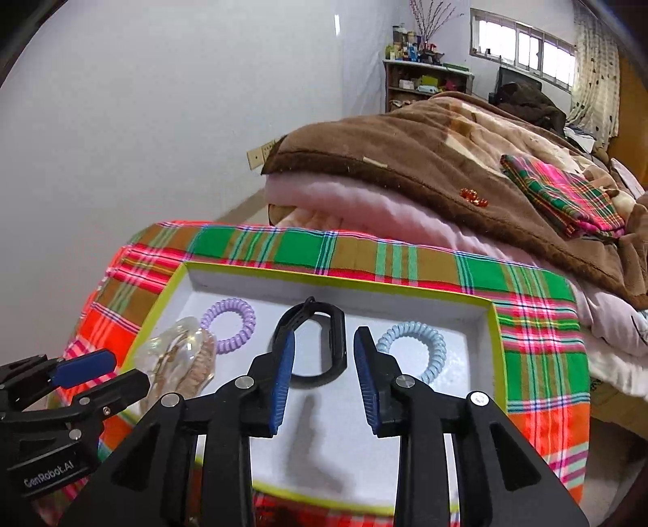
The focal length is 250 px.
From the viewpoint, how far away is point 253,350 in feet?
0.615

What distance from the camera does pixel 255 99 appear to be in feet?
2.933

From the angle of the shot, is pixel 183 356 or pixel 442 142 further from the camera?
pixel 442 142

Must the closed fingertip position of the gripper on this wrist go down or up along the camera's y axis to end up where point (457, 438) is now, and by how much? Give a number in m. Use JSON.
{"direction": "down", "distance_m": 0.019}

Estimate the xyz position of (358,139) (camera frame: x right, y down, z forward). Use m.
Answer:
(0.064, -0.233, 0.393)

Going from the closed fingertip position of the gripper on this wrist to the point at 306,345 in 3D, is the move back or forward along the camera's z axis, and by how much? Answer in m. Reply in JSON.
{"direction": "forward", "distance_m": 0.058}

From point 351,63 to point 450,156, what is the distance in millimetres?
1418

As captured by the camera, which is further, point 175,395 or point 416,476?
point 175,395

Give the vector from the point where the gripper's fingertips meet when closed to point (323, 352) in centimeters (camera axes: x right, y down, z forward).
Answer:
(0.0, 2.4, 5.4)

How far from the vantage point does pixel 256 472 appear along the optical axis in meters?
0.124

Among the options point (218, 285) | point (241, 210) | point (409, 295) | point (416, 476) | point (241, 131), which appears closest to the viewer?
point (416, 476)

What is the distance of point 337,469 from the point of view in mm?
124

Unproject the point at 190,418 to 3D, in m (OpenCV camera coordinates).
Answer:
(-0.043, 0.047, 0.062)

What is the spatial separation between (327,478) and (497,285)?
0.225 metres

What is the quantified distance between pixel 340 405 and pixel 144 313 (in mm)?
222

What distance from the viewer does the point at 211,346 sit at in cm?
17.3

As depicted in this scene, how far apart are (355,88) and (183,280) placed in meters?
1.776

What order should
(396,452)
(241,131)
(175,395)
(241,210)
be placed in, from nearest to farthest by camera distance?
(175,395) < (396,452) < (241,131) < (241,210)

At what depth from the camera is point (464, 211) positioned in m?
0.316

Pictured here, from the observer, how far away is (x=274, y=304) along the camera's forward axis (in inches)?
8.50

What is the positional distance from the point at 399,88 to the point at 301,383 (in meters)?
2.280

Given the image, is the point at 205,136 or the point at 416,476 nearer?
the point at 416,476

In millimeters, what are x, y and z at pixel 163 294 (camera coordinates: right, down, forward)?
(-146, 21, 195)

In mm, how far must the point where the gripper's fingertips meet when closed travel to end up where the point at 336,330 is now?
46

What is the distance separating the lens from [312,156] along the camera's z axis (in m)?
0.381

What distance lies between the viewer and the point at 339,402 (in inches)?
6.14

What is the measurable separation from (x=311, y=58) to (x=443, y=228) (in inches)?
51.09
